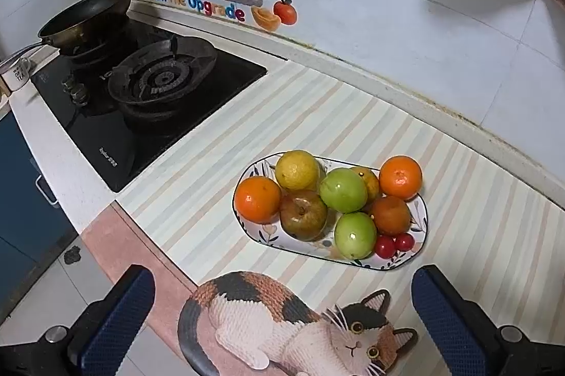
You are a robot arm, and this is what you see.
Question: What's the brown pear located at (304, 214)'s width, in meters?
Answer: 0.060 m.

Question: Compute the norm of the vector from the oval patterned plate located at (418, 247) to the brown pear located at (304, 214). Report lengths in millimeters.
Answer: 163 mm.

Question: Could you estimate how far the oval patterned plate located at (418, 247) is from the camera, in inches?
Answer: 15.3 in.

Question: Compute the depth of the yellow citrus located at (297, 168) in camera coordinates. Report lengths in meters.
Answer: 0.427 m.

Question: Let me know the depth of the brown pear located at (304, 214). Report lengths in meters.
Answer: 0.387 m.

